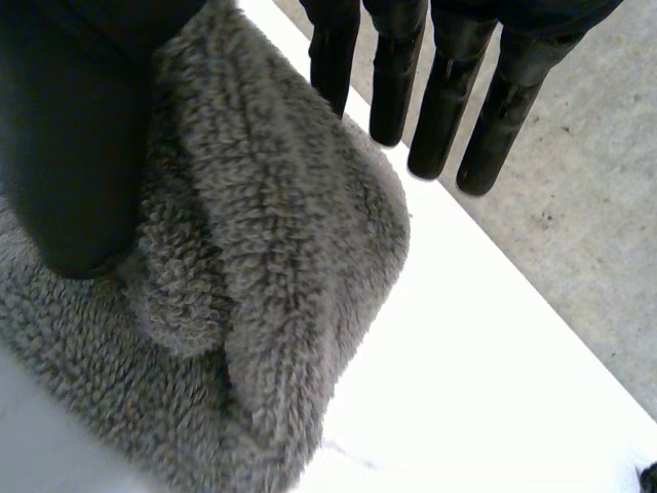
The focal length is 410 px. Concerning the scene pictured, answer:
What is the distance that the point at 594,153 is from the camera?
51.6cm

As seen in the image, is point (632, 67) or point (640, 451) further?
point (632, 67)

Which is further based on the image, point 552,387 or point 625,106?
point 625,106

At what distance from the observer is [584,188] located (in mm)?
526

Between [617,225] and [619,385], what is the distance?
0.204 m

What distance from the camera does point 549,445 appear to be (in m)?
0.251

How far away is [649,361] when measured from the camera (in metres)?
0.508

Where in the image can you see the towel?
(268, 258)

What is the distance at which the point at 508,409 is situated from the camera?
245 millimetres

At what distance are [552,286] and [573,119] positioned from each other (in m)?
0.223

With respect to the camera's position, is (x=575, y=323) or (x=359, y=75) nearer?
(x=575, y=323)

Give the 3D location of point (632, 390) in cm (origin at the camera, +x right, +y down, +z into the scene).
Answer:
(39.8, 19.1, 51.8)

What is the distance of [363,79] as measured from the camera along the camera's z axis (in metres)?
0.671

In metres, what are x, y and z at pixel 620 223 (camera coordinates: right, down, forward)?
(0.376, -0.025, 0.509)

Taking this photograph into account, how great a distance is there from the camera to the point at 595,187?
0.519 metres

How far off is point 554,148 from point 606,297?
0.207 meters

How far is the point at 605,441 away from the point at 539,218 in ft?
1.021

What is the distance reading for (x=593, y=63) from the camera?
1.663 feet
